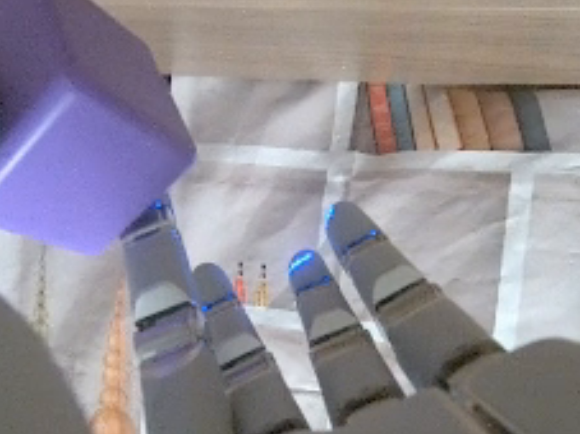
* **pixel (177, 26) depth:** 18.9in.
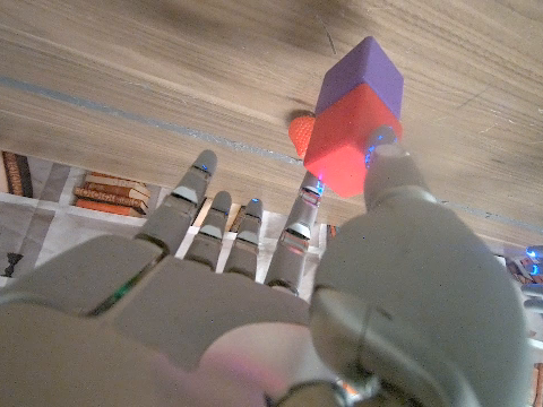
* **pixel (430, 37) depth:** 8.2in.
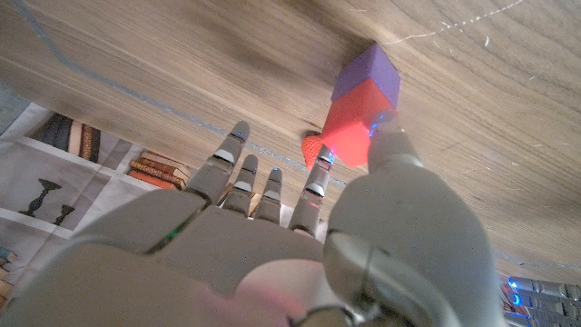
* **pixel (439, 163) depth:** 10.9in.
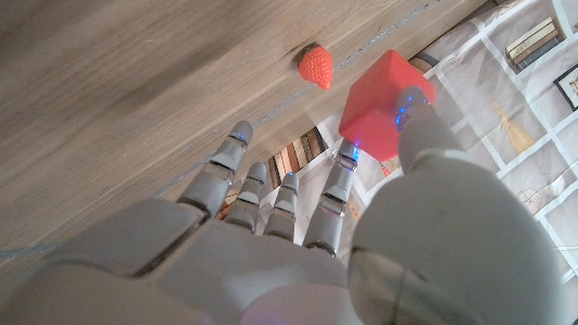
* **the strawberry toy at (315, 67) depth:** 11.4in.
